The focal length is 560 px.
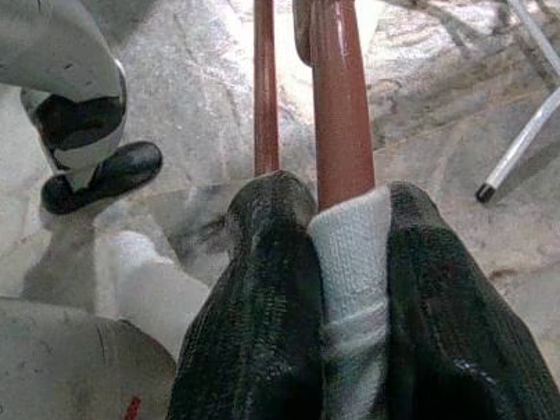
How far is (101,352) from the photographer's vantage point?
320 millimetres

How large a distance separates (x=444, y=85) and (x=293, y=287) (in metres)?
1.03

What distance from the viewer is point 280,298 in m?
0.06

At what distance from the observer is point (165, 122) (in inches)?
36.39

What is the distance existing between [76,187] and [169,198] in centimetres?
14.1

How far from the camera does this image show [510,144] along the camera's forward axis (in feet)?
3.30

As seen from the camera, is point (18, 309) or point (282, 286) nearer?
point (282, 286)

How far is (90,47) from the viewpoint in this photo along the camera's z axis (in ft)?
1.41

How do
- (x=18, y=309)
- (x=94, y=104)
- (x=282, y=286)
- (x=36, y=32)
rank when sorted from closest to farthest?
(x=282, y=286) < (x=18, y=309) < (x=36, y=32) < (x=94, y=104)

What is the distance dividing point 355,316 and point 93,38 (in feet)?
1.37

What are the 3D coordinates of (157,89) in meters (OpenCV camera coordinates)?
(-0.203, -0.201, 0.938)

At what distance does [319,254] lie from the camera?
2.93 inches

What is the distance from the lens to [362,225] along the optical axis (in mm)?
75

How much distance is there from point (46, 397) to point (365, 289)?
0.809 ft

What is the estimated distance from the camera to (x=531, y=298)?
0.94 m

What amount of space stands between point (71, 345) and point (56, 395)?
0.03 m

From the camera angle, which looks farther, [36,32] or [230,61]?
[230,61]

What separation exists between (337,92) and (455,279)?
4.3cm

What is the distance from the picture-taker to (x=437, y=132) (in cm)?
99.2

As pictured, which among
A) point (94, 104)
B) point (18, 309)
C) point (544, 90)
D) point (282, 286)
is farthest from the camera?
point (544, 90)

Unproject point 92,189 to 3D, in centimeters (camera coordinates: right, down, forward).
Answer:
(-27.6, -3.1, 83.9)

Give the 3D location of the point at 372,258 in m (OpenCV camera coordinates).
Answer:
(0.012, 0.006, 0.072)

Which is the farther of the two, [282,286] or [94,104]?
[94,104]
